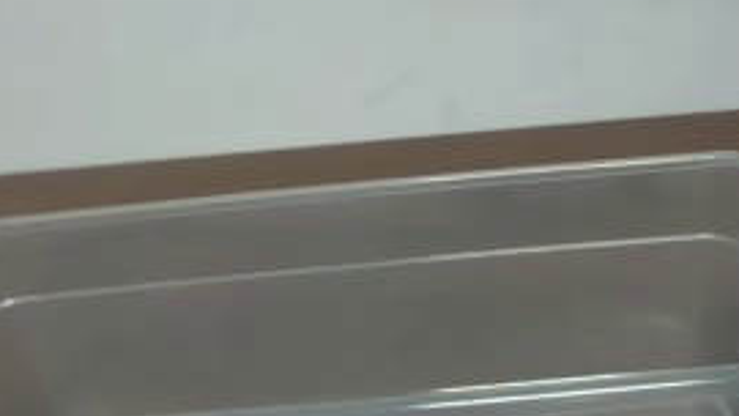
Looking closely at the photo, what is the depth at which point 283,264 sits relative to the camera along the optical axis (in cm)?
35.3

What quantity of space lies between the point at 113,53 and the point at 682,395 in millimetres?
506

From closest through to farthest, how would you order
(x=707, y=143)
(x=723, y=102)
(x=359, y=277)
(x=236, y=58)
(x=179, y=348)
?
1. (x=359, y=277)
2. (x=179, y=348)
3. (x=707, y=143)
4. (x=723, y=102)
5. (x=236, y=58)

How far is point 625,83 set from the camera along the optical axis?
0.58 m

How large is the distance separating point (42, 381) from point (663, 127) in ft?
1.31

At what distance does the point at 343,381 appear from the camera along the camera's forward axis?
0.38 m

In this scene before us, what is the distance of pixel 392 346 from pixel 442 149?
0.846 ft

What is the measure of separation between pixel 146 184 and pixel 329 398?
0.29 metres

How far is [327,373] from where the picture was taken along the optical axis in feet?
1.23

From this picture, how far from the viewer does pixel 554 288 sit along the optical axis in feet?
1.13

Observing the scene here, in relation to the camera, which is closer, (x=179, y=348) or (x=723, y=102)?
(x=179, y=348)

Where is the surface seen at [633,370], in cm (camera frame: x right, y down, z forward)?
(11.0, 6.8, 35.7)

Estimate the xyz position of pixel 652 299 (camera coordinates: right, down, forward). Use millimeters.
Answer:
(112, 36, 340)

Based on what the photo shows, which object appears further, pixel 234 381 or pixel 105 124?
pixel 105 124

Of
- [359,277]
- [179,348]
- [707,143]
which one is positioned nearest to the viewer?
[359,277]

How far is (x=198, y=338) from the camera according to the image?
0.37 metres

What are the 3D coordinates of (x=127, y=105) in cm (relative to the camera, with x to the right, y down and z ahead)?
(-16.0, -6.8, 64.6)

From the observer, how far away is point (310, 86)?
2.037ft

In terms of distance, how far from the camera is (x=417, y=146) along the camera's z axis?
2.010 ft

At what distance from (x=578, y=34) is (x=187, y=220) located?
0.33 m

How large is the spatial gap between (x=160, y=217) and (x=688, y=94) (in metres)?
0.38

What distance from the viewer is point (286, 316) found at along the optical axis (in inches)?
14.30
